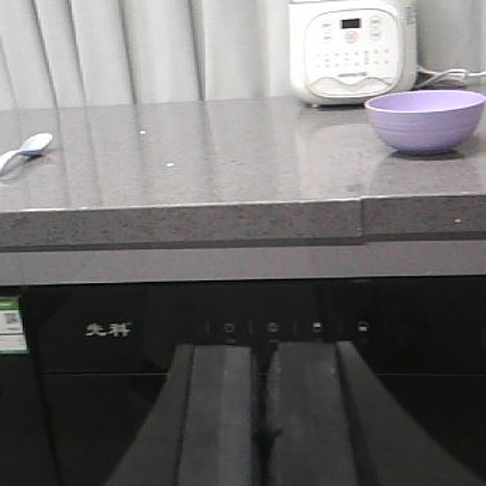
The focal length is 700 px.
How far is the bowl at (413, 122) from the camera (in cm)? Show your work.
True span ≈ 11.5 cm
Edge pixels: (371, 122), (478, 122)
Span in the image = 478 - 371 = 107 px
Distance = focal length × true span / span in the image = 700 × 11.5 / 107 = 75.2 cm
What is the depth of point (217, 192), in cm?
72.3
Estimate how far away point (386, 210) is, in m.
0.667
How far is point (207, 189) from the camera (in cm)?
73.7
